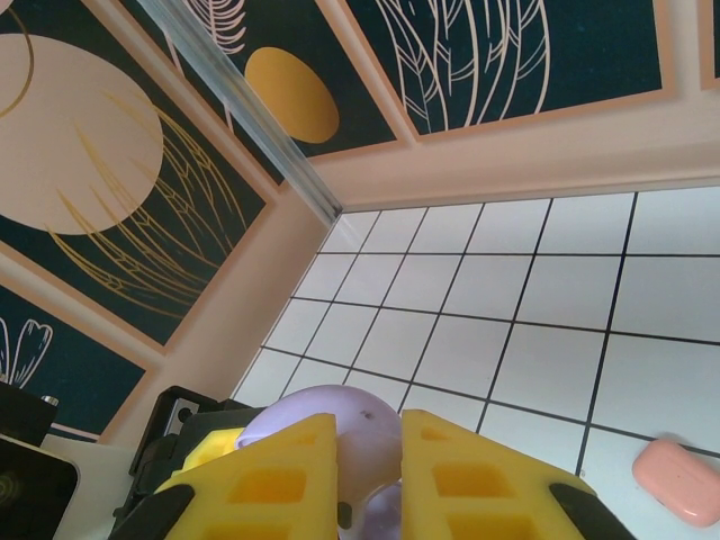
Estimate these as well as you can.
1. Is the spot at pixel [448, 262] located more distant from the camera compared to the spot at pixel [660, 482]?
Yes
2. How far do you reckon the spot at pixel [475, 109] is from the spot at pixel [179, 320] in meters?
0.543 m
3. Estimate the camera's range to the spot at pixel [475, 109]. I need it in meters.
0.588 m
4. Pick the farther one: the spot at pixel [447, 177] or the spot at pixel [524, 233].
The spot at pixel [447, 177]
